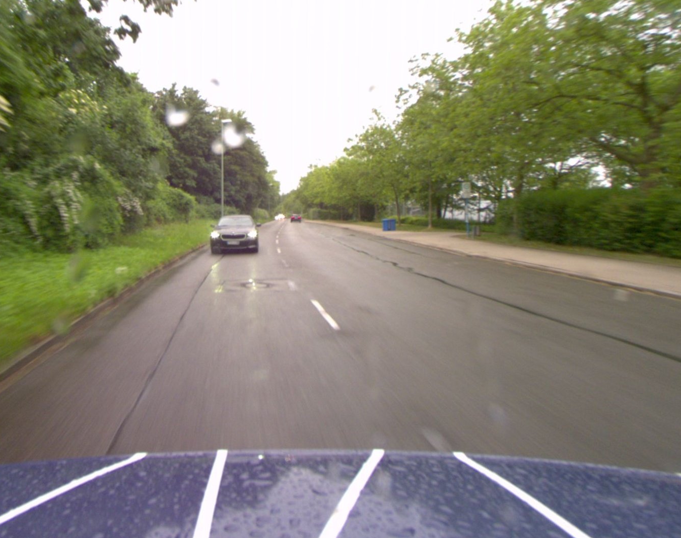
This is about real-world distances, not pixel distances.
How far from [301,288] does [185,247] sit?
9.05 metres

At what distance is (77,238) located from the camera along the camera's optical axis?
36.1ft

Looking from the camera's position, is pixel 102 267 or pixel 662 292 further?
pixel 662 292

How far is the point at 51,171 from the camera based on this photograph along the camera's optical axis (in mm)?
13450

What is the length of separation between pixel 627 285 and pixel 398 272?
517cm

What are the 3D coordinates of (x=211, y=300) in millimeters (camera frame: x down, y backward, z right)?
(622, -8704, -2533)

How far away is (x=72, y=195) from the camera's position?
1089cm

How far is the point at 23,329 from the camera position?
5.01 metres

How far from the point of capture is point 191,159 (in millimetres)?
47029

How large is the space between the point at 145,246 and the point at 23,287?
8.61m

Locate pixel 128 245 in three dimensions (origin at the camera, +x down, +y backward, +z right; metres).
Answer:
(-0.75, -15.16, -7.56)

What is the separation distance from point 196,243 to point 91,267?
988cm

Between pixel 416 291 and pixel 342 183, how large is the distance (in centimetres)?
6025

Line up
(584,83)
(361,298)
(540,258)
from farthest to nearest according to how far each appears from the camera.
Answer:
1. (584,83)
2. (540,258)
3. (361,298)

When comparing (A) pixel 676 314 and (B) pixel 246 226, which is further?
(B) pixel 246 226

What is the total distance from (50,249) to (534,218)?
72.6 feet

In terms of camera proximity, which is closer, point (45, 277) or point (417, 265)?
point (45, 277)

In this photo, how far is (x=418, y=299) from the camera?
988 centimetres

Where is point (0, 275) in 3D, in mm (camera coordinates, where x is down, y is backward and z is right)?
(190, -7651, -6507)

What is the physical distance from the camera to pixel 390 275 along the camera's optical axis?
538 inches

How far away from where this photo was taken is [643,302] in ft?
38.1

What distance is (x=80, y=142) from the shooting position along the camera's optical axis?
1713cm

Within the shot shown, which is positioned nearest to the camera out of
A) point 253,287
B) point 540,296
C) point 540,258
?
point 253,287
